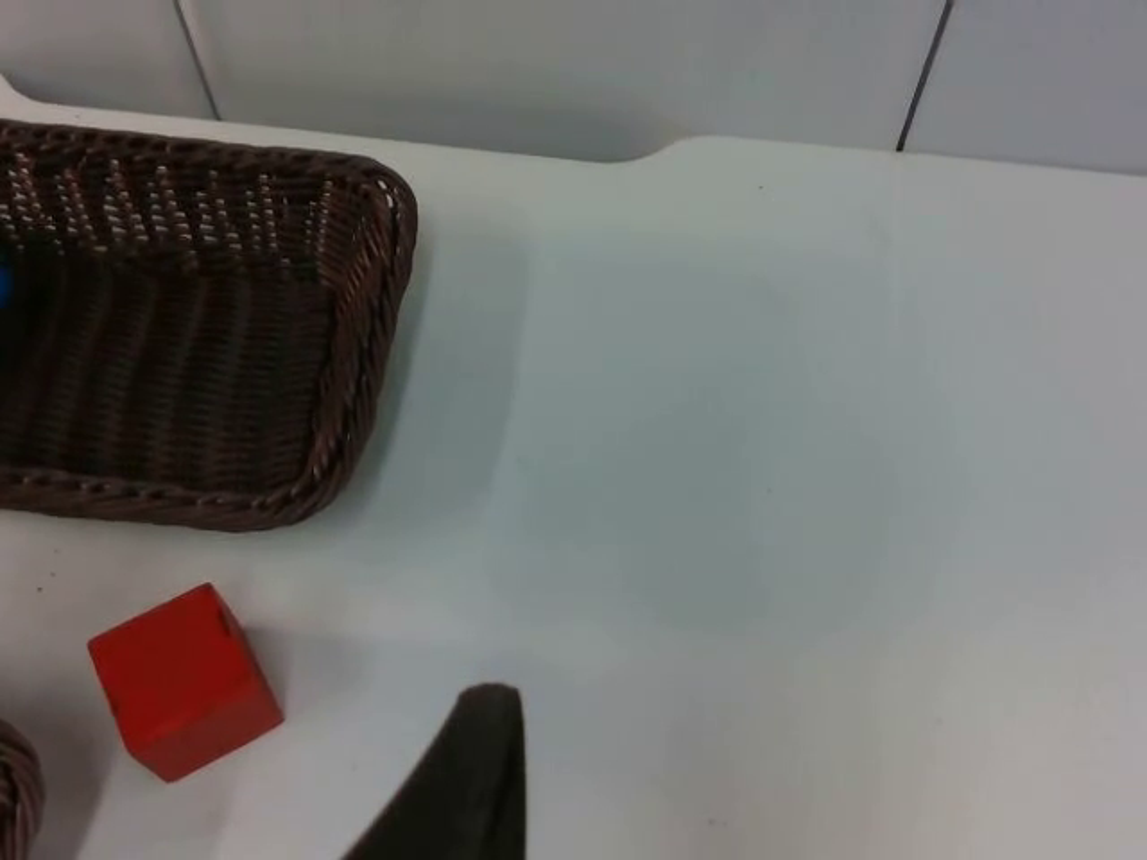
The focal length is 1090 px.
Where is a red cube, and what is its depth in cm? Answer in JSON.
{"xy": [181, 676], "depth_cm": 40.6}
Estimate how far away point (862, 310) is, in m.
0.551
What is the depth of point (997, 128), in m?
0.582
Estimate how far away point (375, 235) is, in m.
0.500
